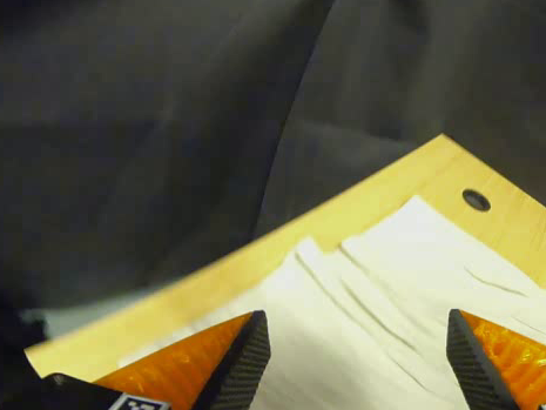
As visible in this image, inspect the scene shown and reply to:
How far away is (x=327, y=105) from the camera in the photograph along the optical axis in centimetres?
66.7

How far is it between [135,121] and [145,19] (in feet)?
0.619

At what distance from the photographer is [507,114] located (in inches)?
20.50

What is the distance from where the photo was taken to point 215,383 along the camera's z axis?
4.22 inches

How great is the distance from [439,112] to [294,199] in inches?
14.26

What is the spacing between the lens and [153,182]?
0.687 metres

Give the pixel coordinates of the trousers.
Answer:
(371, 361)

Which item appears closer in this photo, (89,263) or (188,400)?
(188,400)

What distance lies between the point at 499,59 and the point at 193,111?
52.6cm

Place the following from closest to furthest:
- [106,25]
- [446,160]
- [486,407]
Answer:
[486,407]
[106,25]
[446,160]

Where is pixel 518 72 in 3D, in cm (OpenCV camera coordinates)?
(39.1, -24.0, 47.5)

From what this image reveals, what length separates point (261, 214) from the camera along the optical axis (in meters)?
0.880

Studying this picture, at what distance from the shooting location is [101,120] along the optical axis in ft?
1.780

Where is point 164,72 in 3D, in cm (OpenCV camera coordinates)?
(-17.4, -21.9, 52.7)

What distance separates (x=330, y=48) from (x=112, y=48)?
0.371 meters

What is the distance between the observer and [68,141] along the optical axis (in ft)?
1.779

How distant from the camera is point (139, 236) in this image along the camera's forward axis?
779mm

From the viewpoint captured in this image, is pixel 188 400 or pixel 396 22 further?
pixel 396 22
